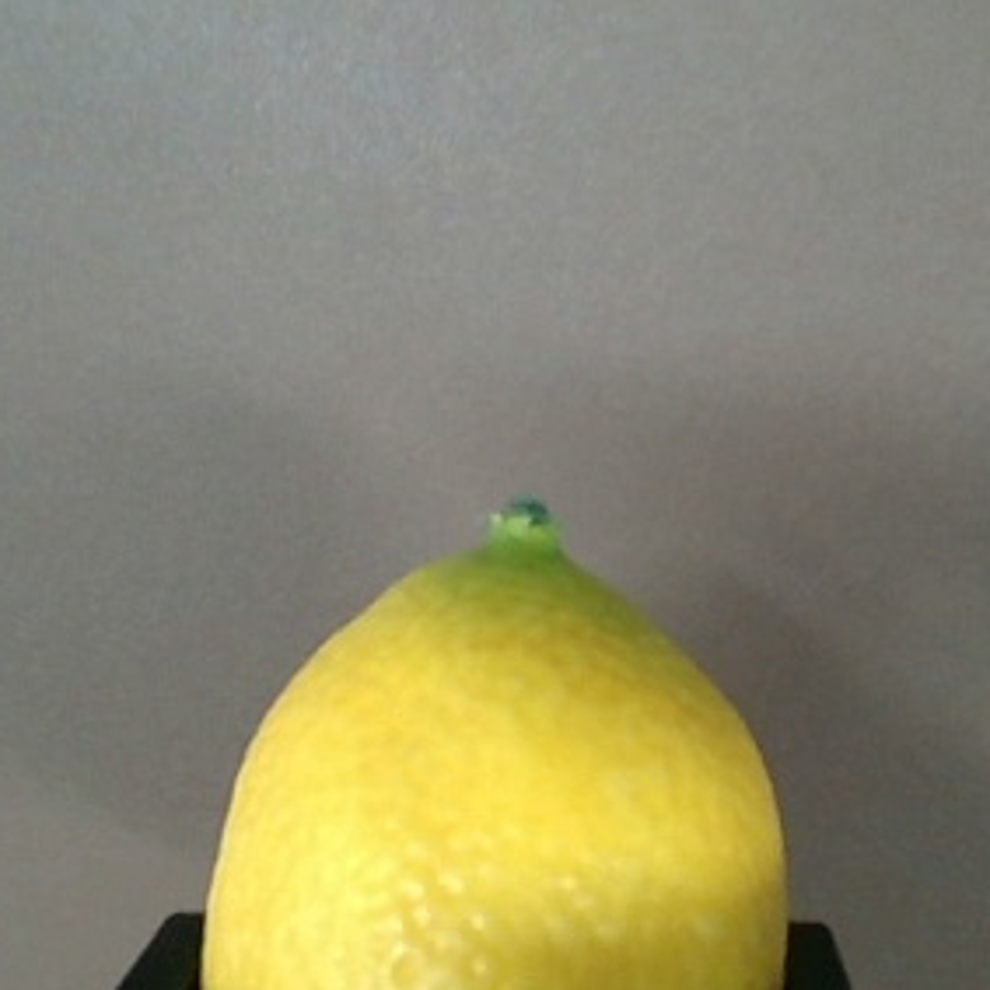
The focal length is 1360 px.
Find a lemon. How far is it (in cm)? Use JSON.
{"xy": [495, 911], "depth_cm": 11.5}
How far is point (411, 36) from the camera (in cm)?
22.9
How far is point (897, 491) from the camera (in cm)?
23.3
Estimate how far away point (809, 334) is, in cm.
23.0
